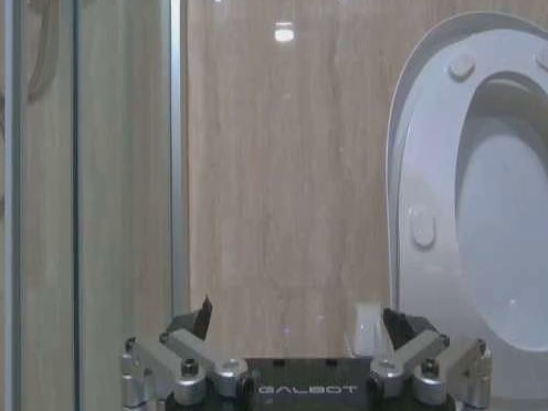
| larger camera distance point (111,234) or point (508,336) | point (111,234) |
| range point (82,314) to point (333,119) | 0.593m |
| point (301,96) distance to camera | 0.859m |
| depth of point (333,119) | 0.849m |
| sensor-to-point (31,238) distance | 0.427m |
